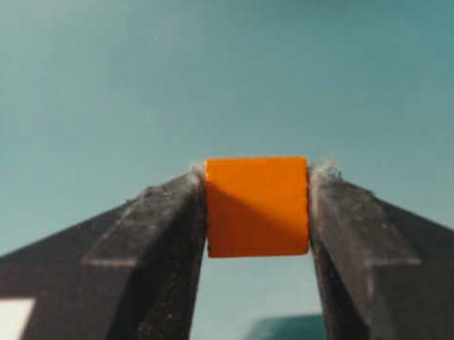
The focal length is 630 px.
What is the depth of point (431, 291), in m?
0.086
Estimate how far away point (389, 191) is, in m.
0.299
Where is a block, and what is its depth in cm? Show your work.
Position in the image: (257, 206)
Edges: (256, 158), (258, 256)
Apparent span = √((258 - 256)² + (256 - 158)²) = 98 px
Real span ≈ 2.4 cm
Distance = focal length × real span / apparent span = 630 × 2.4 / 98 = 15.4 cm
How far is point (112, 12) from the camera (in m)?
0.310
